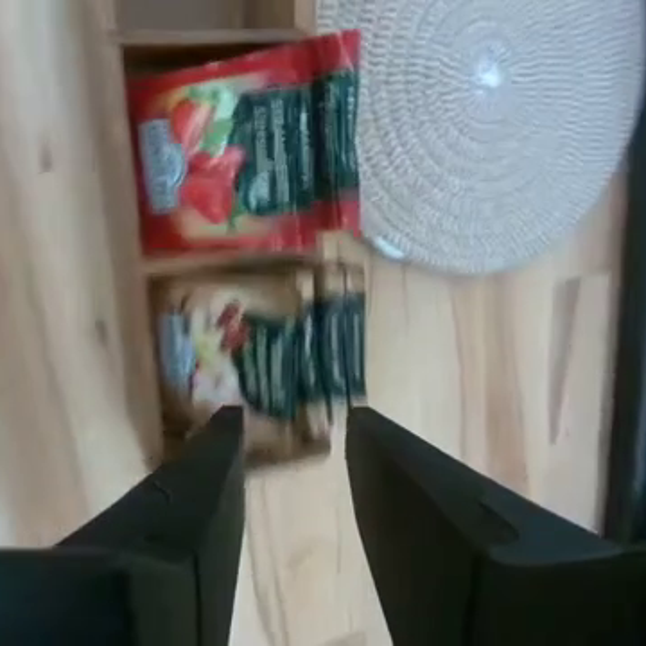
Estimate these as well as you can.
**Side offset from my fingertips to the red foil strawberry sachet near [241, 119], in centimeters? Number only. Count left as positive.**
+1.1

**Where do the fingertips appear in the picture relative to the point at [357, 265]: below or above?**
below

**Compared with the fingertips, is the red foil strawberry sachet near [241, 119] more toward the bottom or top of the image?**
top

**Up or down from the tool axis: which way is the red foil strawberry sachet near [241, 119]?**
up

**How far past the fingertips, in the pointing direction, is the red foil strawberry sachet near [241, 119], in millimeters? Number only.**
118

